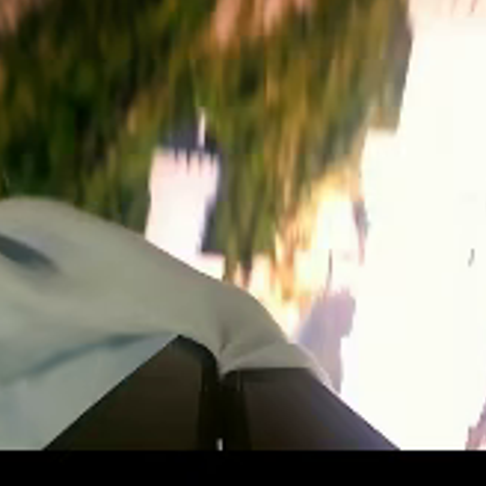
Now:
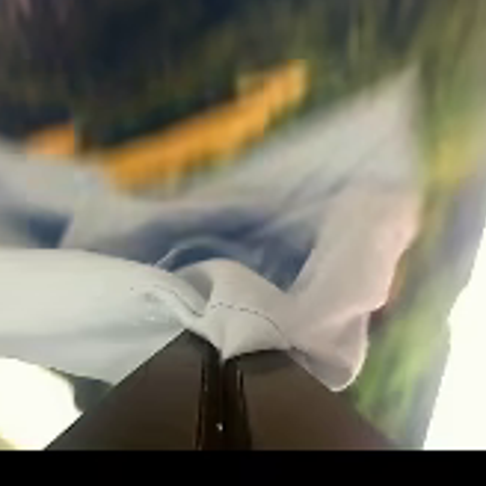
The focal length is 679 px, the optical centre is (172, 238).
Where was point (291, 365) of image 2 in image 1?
on the gripper
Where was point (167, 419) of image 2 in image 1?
on the gripper
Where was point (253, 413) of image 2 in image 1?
on the gripper
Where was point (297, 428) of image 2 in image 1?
on the gripper
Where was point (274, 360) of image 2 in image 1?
on the gripper
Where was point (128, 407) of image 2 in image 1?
on the gripper
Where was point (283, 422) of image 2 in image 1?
on the gripper
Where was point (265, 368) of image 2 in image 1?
on the gripper
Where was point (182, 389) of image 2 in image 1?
on the gripper
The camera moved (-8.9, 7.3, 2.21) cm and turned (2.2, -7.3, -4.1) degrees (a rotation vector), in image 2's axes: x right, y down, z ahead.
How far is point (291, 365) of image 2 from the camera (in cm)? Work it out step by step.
In image 1: it moves with the camera, so can't triangulate
Estimated depth ≈ 13.1 cm
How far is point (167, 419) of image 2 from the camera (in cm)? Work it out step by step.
In image 1: it moves with the camera, so can't triangulate
Estimated depth ≈ 10.8 cm
